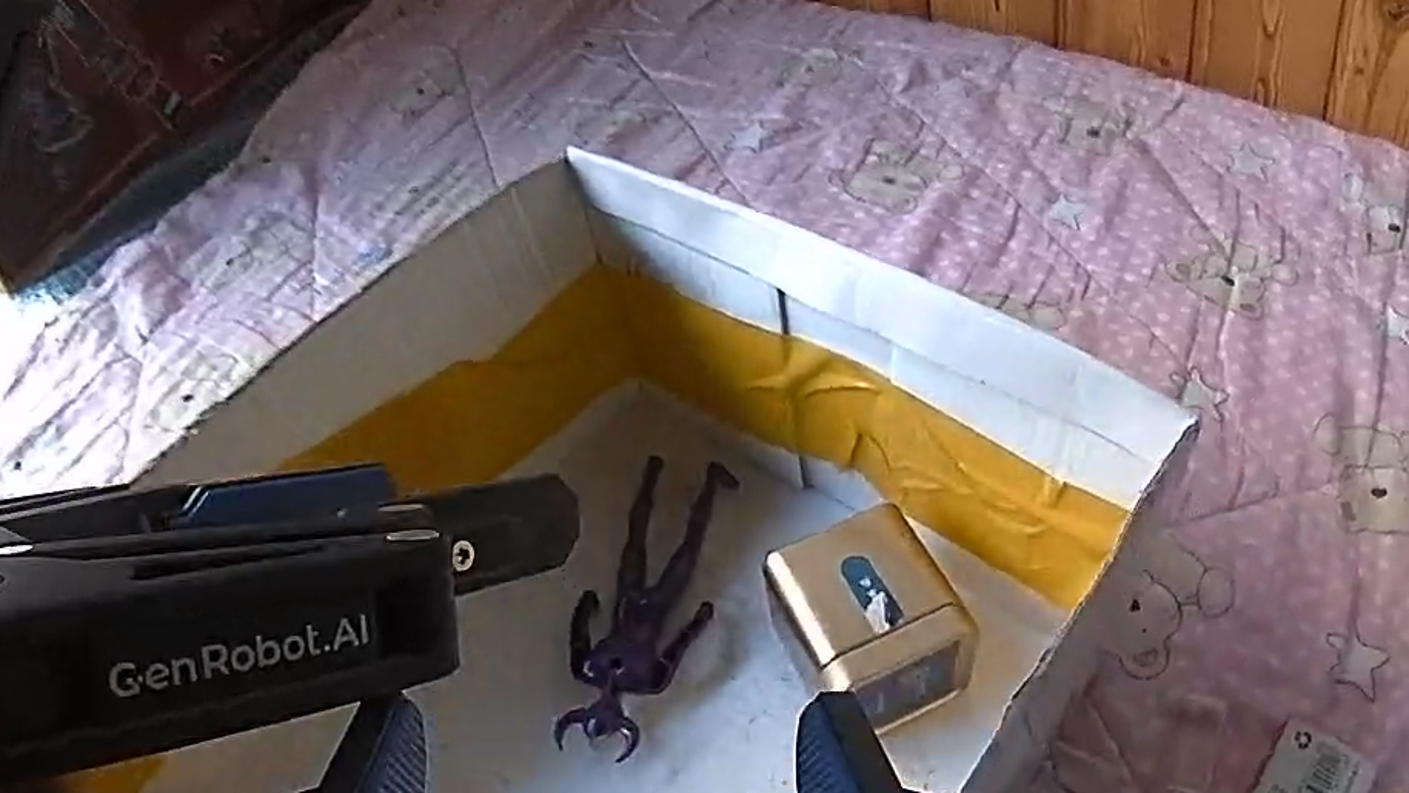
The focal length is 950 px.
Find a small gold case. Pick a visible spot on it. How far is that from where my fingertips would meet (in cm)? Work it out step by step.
Where the fingertips would meet: at (614, 729), depth ≈ 12.9 cm
Small gold case: at (869, 616), depth ≈ 25.8 cm
Ahead = object depth − fingertip depth = 25.8 − 12.9 = 12.9 cm
Right of the fingertips ≈ 7.3 cm
Down from the fingertips ≈ 0.5 cm
Straight-line distance = √(ahead² + right² + down²) = √(12.9² + 7.3² + 0.5²) = 14.8 cm
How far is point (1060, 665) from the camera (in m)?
0.182
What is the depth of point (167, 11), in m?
0.680
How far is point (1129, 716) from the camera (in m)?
0.262
